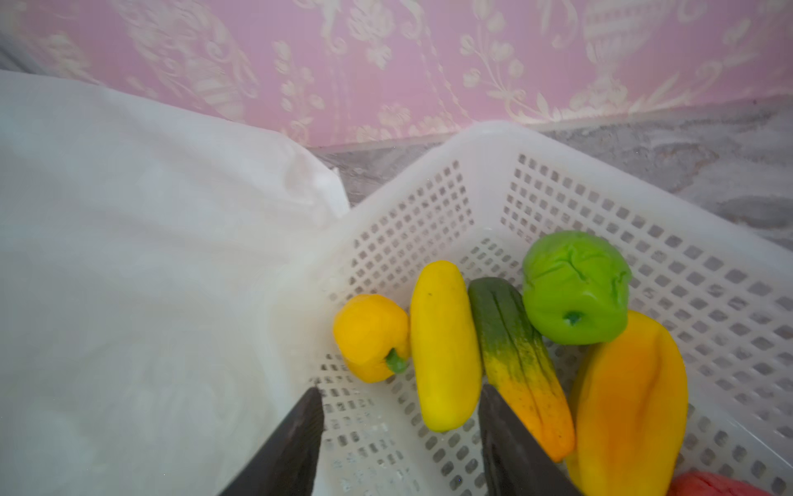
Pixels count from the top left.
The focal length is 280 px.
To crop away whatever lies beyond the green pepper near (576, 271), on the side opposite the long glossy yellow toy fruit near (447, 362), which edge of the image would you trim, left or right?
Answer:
right
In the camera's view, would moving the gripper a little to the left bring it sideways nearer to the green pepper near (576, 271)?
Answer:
no
